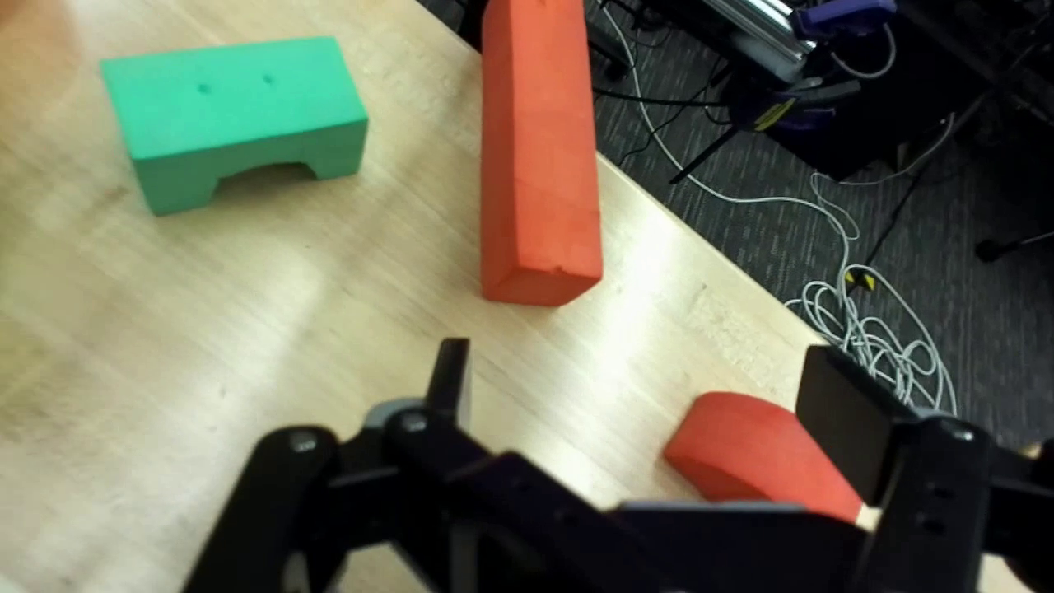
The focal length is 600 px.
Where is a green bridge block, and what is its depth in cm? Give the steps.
Position in the image: (238, 116)
Edges: (122, 139), (357, 89)
Span in the image = √((357 - 122)² + (139 - 89)²) = 240 px
True span ≈ 7.4 cm
Distance from the camera = focal length × true span / span in the image = 600 × 7.4 / 240 = 18.5 cm
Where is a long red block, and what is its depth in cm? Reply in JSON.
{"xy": [548, 148], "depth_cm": 23.5}
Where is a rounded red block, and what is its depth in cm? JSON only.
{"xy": [741, 450], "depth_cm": 23.3}
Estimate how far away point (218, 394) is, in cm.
20.1
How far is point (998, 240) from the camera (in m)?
2.22
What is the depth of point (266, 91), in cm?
20.1
